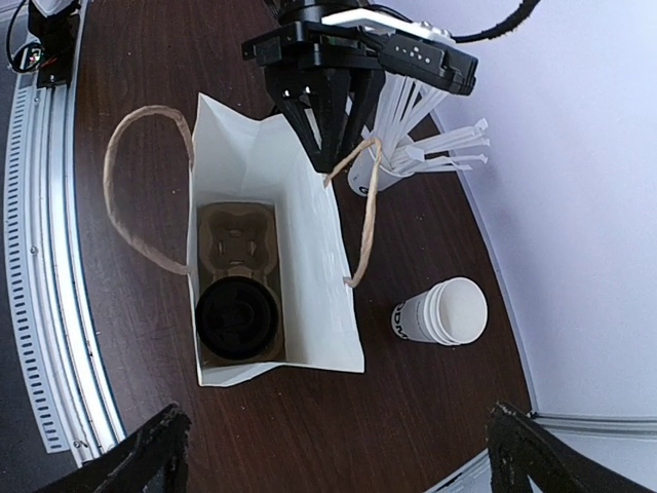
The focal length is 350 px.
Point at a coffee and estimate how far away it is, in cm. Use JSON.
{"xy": [237, 312], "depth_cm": 35.1}
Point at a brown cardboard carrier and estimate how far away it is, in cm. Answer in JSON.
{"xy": [237, 234], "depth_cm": 48.8}
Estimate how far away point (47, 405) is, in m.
0.321
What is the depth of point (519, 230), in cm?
62.2
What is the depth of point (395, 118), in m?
0.467
